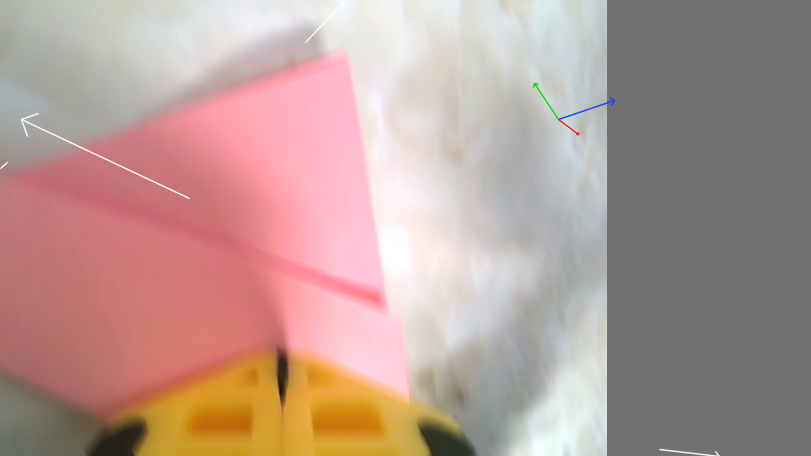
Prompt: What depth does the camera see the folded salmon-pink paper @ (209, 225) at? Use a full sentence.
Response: Measured from the camera, the folded salmon-pink paper @ (209, 225) is 71 mm away.

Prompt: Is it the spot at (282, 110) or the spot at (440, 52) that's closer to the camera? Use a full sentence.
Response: Measured from the camera, the closer of the spot at (282, 110) and the spot at (440, 52) is the spot at (282, 110).

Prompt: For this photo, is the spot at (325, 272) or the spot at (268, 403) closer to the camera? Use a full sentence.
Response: Of the spot at (325, 272) and the spot at (268, 403), the one in front from the camera's view is the spot at (268, 403).

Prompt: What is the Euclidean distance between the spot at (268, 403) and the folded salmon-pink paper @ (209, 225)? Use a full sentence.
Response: From the spot at (268, 403) to the folded salmon-pink paper @ (209, 225) it is 30 mm.

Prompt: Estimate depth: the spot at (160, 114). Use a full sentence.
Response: The z-distance from the camera to the spot at (160, 114) is 68 mm.

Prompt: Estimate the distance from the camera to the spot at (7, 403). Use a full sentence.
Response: From the lens, the spot at (7, 403) is about 63 mm away.

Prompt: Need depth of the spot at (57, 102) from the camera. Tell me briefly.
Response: The depth of the spot at (57, 102) is 58 mm.

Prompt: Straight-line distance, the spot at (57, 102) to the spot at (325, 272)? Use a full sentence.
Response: A string stretched from the spot at (57, 102) to the spot at (325, 272) would measure 57 mm.

